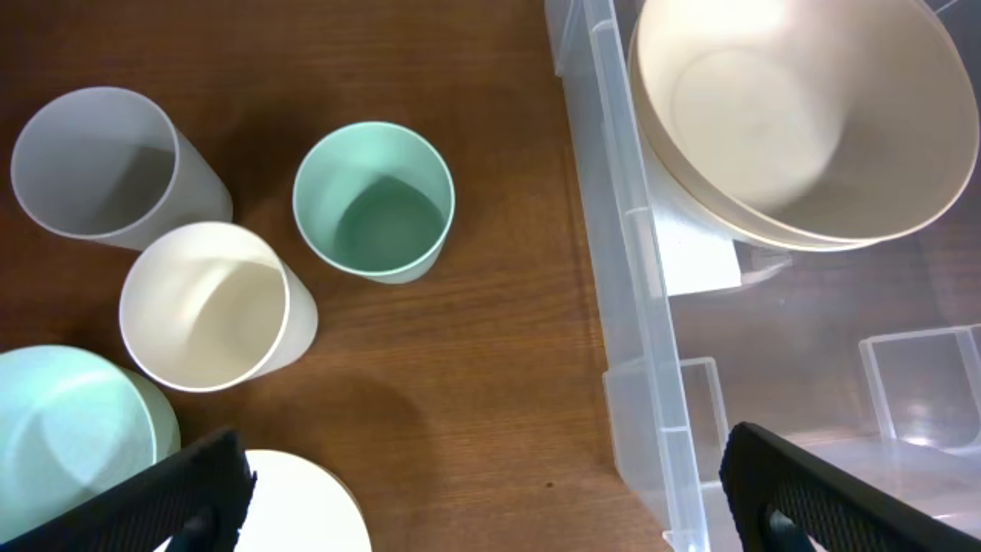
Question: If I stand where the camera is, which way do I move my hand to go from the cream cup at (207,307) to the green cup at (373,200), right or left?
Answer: right

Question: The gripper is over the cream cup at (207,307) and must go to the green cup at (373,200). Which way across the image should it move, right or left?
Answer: right

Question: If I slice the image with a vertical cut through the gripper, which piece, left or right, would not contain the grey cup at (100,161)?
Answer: right

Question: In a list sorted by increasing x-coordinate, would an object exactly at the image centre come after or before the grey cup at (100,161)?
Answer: after

